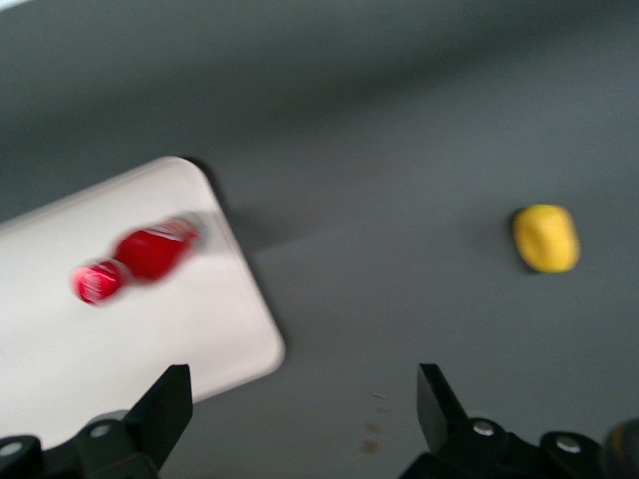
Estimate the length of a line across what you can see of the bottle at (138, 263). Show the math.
Actual size ~ 4.1 cm
Endpoints: (127, 234), (146, 282)
Size in the image = sqrt((146 - 127)**2 + (282 - 234)**2) = 52 px
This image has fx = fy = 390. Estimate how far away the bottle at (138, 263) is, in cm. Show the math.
Depth = focal length * actual size / size in the image = 390 * 4.1 / 52 = 30.7 cm
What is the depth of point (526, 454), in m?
0.093
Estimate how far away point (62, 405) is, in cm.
45.2
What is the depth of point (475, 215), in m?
0.435
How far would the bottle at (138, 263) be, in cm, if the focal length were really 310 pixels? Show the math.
Depth = focal length * actual size / size in the image = 310 * 4.1 / 52 = 24.4 cm
